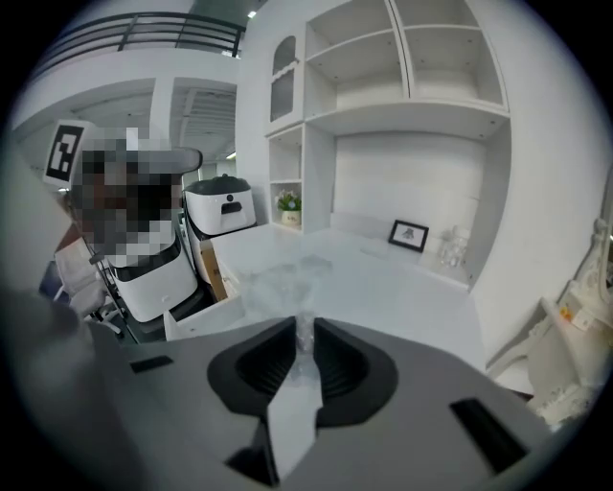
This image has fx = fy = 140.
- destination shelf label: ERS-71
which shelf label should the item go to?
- it should go to the shelf labelled ERS-71.
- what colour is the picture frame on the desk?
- the picture frame is black.
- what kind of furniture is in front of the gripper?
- it's a white desk with shelves and cubbies built above it.
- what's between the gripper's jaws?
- a clear or whitish plastic-looking item
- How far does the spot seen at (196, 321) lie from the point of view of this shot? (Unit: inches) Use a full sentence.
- Looking through the camera, the spot seen at (196, 321) is about 12in away.
